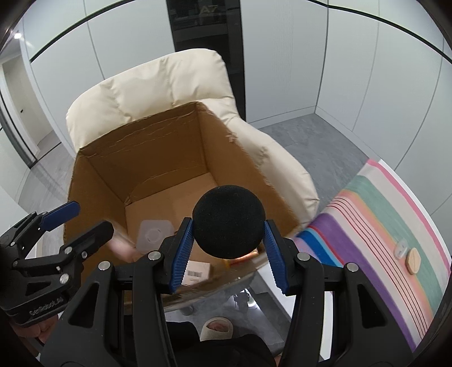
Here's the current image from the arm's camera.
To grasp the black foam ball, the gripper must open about 4.8 centimeters.
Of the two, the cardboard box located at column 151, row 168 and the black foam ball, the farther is the cardboard box.
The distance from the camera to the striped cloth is 29.4 centimeters.
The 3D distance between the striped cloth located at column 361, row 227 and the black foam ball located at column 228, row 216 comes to 36.2 centimeters.
